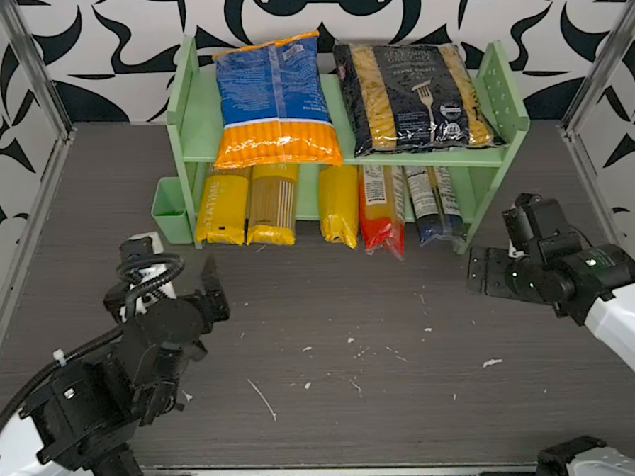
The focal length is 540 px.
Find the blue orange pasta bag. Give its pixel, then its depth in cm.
(273, 109), 78.8 cm
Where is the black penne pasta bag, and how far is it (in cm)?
(418, 95), 80.4 cm
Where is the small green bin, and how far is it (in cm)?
(169, 208), 105.1 cm
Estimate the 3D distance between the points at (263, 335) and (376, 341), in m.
0.192
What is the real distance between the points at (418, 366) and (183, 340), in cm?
50.7
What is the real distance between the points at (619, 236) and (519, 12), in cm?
50.1
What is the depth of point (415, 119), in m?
0.781
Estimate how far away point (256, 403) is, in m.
0.846
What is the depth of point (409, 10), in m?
1.062
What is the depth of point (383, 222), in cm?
87.4
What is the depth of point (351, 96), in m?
0.841
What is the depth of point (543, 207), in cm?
62.1
